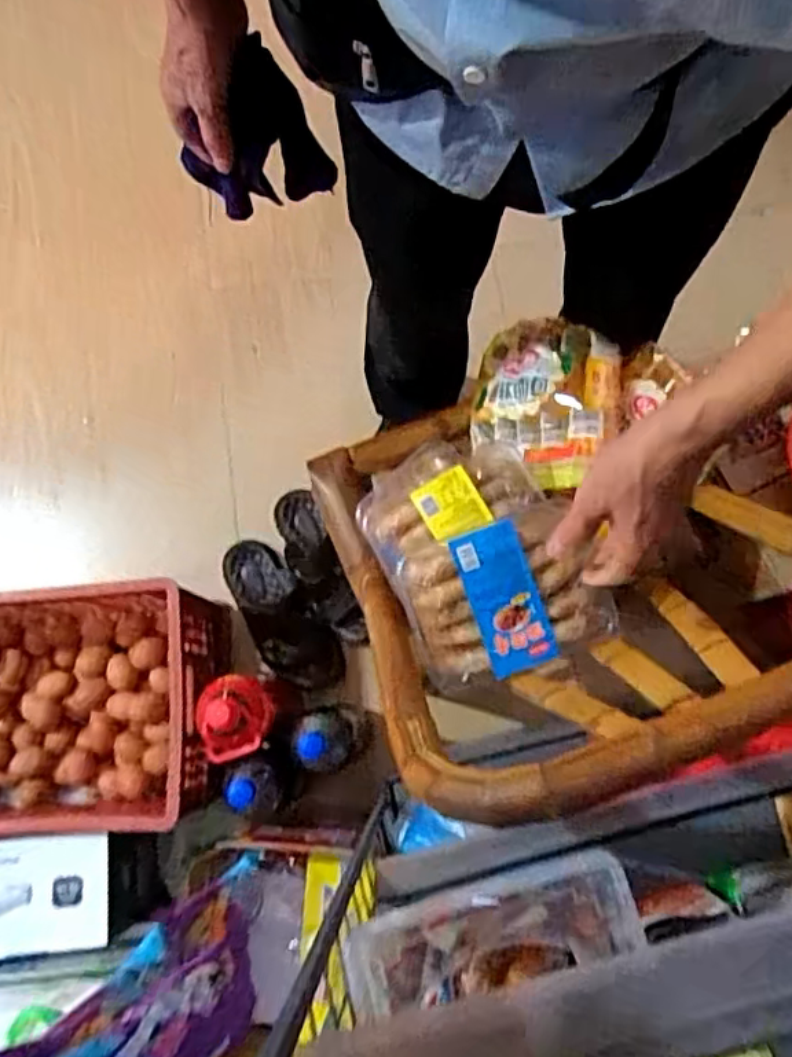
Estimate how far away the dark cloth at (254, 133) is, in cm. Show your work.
Edges: (247, 34), (328, 193)
Actual size ≈ 15.8 cm
Apparent size = √((328 − 247)² + (193 − 34)²) = 178 px
Focal length ≈ 760 px
Distance = focal length × actual size ÷ apparent size = 760 × 15.8 ÷ 178 = 67.5 cm
